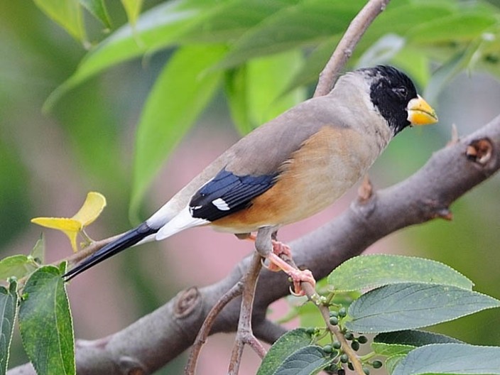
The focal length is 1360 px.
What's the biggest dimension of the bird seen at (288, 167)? 0.186 m
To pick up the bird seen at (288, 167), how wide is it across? 0.077 m
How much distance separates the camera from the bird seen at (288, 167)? 0.634 m
